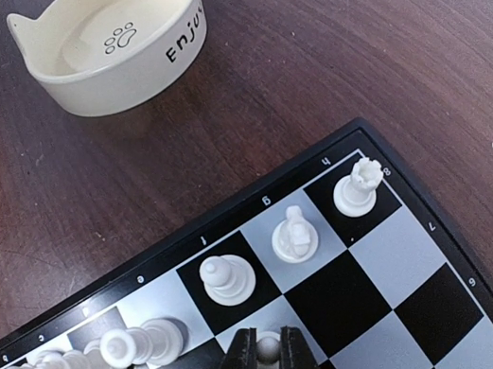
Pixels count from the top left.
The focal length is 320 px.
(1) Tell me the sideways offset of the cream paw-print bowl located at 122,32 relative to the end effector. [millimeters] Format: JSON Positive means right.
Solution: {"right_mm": -102}
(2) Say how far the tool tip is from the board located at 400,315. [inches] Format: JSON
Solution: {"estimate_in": 2.2}
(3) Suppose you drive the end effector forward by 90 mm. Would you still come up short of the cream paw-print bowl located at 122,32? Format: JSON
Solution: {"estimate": true}
